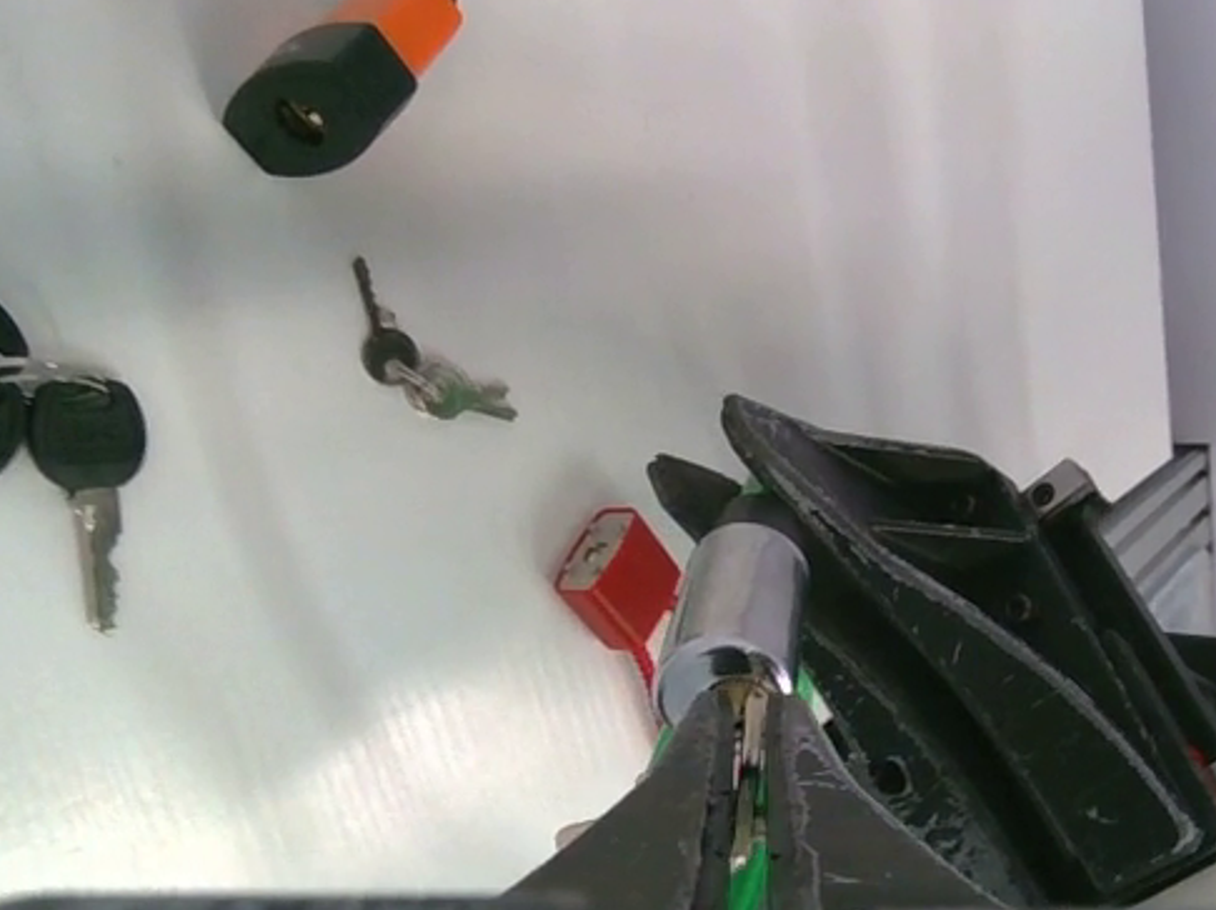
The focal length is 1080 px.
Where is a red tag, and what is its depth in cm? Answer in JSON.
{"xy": [619, 578], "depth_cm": 32.5}
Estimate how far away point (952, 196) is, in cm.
48.9
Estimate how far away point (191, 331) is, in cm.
24.2
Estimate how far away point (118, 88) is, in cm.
22.6
